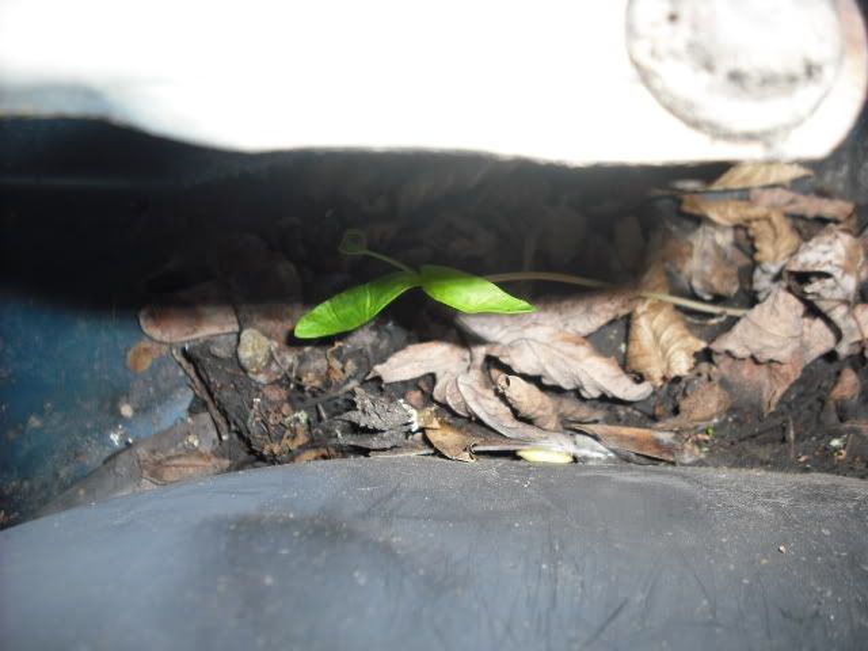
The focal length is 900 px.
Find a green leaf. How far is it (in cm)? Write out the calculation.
Position in the image: (354, 305)
Edges: (296, 334), (417, 275)
Apparent size = √((417 − 296)² + (334 − 275)²) = 135 px
Real size ≈ 3.6 cm
Depth = focal length × real size ÷ apparent size = 900 × 3.6 ÷ 135 = 24.0 cm
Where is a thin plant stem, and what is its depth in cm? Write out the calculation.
Position in the image: (608, 285)
Edges: (486, 277), (746, 312)
Apparent size = √((746 − 486)² + (312 − 277)²) = 262 px
Real size ≈ 8.1 cm
Depth = focal length × real size ÷ apparent size = 900 × 8.1 ÷ 262 = 27.8 cm
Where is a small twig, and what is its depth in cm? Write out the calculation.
Position in the image: (202, 393)
Edges: (174, 346), (228, 438)
Apparent size = √((228 − 174)² + (438 − 346)²) = 107 px
Real size ≈ 3.2 cm
Depth = focal length × real size ÷ apparent size = 900 × 3.2 ÷ 107 = 26.9 cm
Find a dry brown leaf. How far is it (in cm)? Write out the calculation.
Position in the image: (552, 318)
Edges: (467, 331), (635, 303)
Apparent size = √((635 − 467)² + (331 − 303)²) = 170 px
Real size ≈ 5.2 cm
Depth = focal length × real size ÷ apparent size = 900 × 5.2 ÷ 170 = 27.5 cm
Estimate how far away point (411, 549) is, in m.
0.171
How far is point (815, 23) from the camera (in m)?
0.153
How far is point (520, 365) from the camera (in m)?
0.262
